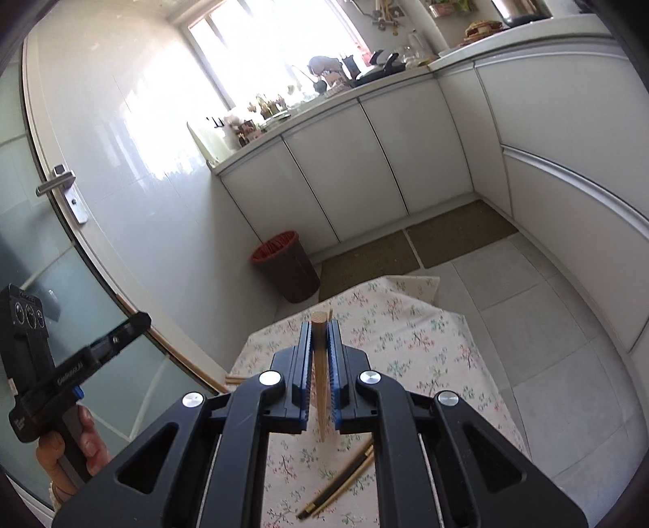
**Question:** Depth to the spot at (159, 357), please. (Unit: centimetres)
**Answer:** Somewhere near 50.3 centimetres.

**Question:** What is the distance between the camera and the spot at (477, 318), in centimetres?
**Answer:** 68.6 centimetres, roughly.

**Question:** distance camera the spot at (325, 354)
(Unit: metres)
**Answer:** It's 0.123 metres away.

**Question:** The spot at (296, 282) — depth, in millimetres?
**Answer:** Estimated at 1208 millimetres.

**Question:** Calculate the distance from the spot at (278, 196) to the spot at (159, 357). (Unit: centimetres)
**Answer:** Best guess: 96.6 centimetres.

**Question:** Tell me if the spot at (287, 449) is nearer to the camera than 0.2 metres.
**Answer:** no

